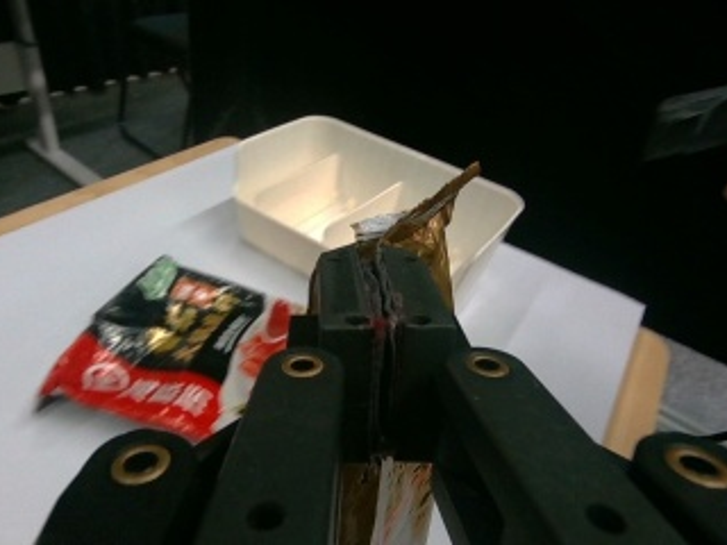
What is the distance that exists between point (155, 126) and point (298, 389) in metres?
2.21

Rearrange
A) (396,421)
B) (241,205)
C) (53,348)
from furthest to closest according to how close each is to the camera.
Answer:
(241,205) > (53,348) > (396,421)

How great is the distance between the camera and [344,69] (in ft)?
3.99

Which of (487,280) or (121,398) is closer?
(121,398)

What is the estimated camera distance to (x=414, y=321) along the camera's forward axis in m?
0.08

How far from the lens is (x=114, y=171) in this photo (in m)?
1.67

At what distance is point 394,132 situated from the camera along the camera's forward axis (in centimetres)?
118.5

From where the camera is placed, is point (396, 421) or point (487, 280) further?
point (487, 280)

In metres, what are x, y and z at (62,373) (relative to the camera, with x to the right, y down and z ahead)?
(-0.185, 0.062, 0.287)

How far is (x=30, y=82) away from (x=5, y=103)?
547 millimetres

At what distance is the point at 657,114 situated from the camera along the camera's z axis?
0.21 metres

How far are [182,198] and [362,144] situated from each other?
0.653 feet

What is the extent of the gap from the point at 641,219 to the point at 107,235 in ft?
2.82

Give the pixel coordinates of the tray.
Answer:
[373, 189]

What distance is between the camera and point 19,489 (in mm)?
259

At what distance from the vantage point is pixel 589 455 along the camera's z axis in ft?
0.19

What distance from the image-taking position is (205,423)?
11.10 inches

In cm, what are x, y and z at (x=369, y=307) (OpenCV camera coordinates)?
(0.1, 0.6, 8.7)
